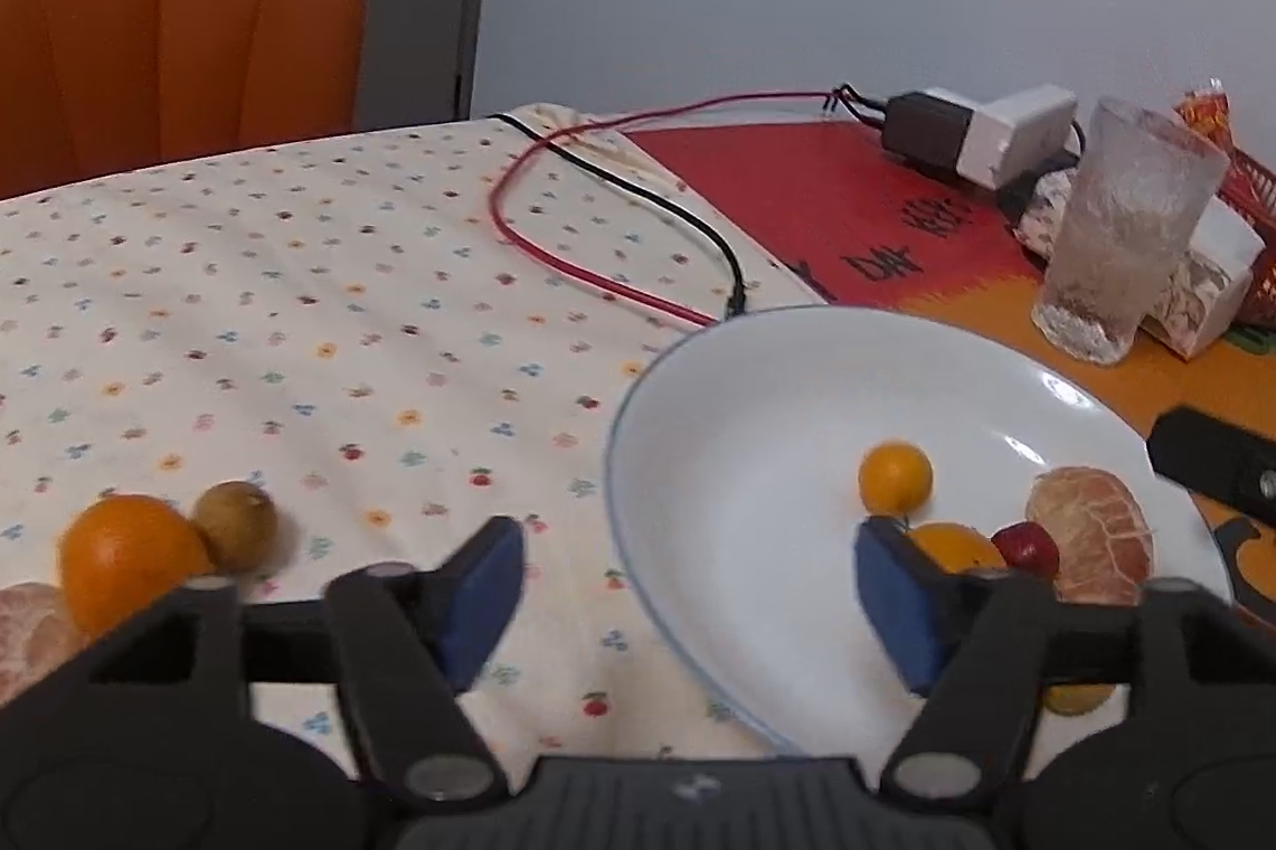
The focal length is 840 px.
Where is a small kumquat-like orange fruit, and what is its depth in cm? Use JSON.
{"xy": [892, 475], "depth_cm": 26.8}
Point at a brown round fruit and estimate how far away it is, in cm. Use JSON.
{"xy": [236, 526], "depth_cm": 20.3}
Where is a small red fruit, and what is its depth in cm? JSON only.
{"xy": [1027, 548], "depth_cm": 24.5}
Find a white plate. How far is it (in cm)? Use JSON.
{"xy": [706, 440], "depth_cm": 27.2}
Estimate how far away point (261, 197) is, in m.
0.388
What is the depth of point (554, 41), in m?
1.571
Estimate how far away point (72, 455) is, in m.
0.227
